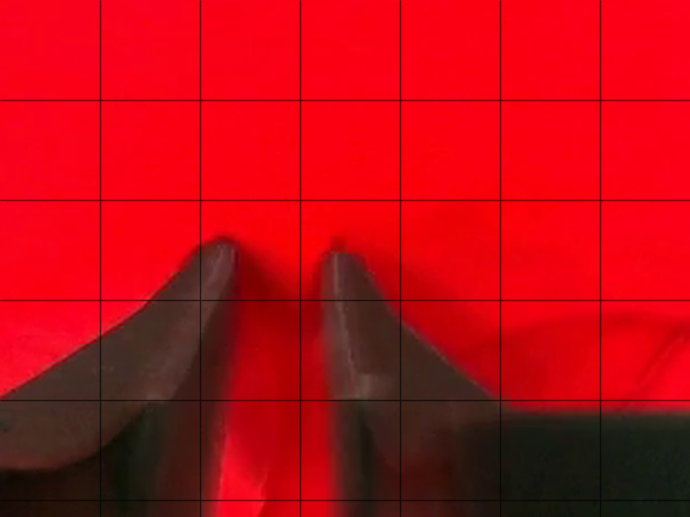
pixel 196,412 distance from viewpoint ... 107 mm
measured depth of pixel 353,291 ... 123 mm
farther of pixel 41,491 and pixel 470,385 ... pixel 470,385
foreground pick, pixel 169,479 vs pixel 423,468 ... pixel 423,468
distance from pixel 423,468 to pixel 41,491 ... 21 mm
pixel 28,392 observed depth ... 87 mm
